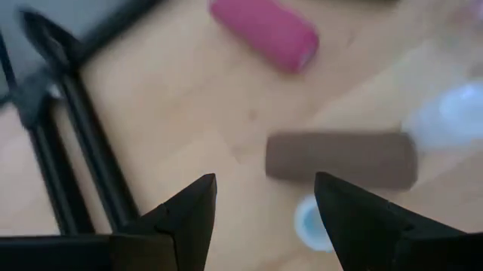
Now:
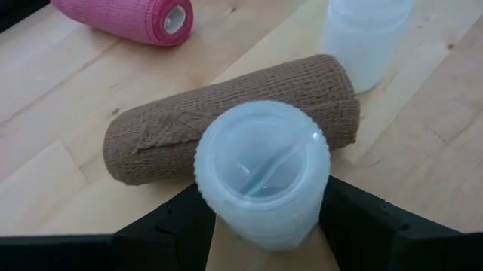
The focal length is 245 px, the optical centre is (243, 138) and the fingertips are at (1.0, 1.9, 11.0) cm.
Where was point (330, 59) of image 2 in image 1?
[409, 145]
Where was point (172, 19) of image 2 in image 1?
[305, 54]
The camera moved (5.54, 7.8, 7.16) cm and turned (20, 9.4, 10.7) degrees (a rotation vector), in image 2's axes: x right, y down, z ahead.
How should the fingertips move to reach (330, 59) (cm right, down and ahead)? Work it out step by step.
Same point in image 1: (409, 145)
Lens distortion: small
Without the rotation = (409, 145) rotated by (-20, -9.4, -10.7) degrees = (368, 203)
Parallax in y = 203 - 59 = 144 px
Pixels from centre = 203 - 138 = 65 px
Depth = (focal length × move down - pixels from centre × move ahead) / parallax = (245 × 7.8 - 65 × 7.16) / 144 = (1911 - 465.4) / 144 = 1445.6 / 144 = 10.0 cm
Right of the camera = (x - centre x) × depth / focal length = (330 - 243) × 10.0 / 245 = 3.6 cm
Down from the camera = (y - centre y) × depth / focal length = (59 - 138) × 10.0 / 245 = -3.2 cm
From the fingertips = (right, down, depth) - fingertips = (3.6, -3.2, 10.0) - (1.0, 1.9, 11.0) = (2.6, -5.1, -1.0) cm
Between the fingers? no
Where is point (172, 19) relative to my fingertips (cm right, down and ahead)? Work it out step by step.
Same point in image 1: (305, 54)
Lens distortion: small
Without the rotation = (305, 54) rotated by (-20, -9.4, -10.7) degrees = (254, 138)
Parallax in y = 138 - 19 = 119 px
Pixels from centre = 138 - 138 = 0 px
Depth = (focal length × move down - pixels from centre × move ahead) / parallax = (245 × 7.8 - 0 × 7.16) / 119 = (1911 - 0) / 119 = 1911 / 119 = 16.1 cm
Right of the camera = (x - centre x) × depth / focal length = (172 - 243) × 16.1 / 245 = -4.7 cm
Down from the camera = (y - centre y) × depth / focal length = (19 - 138) × 16.1 / 245 = -7.8 cm
From the fingertips = (right, down, depth) - fingertips = (-4.7, -7.8, 16.1) - (1.0, 1.9, 11.0) = (-5.7, -9.7, 5.1) cm
Between the fingers? no
